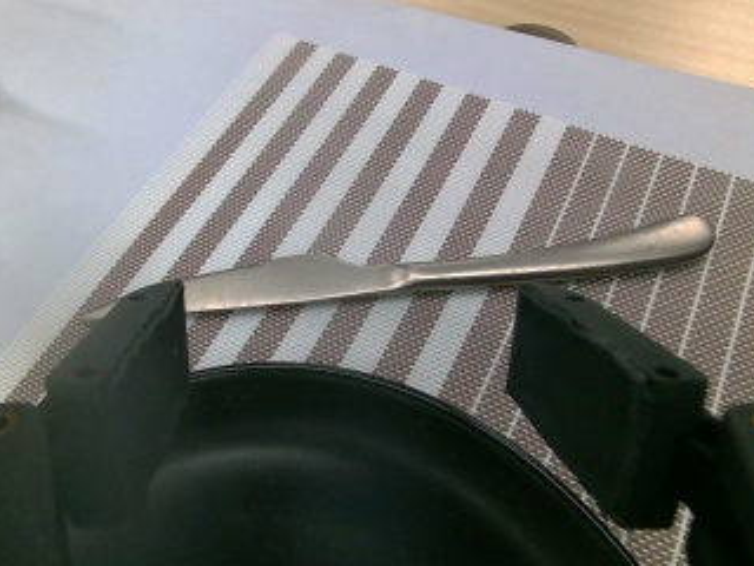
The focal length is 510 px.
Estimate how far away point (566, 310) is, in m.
0.086
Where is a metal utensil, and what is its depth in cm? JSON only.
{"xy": [305, 277], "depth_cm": 19.6}
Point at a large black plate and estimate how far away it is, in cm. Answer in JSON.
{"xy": [328, 470], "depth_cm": 15.2}
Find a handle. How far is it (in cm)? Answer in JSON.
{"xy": [675, 241], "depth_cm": 18.1}
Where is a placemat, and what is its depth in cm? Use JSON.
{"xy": [352, 161], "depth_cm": 22.1}
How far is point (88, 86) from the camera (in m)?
0.266
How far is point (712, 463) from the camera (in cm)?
6.4
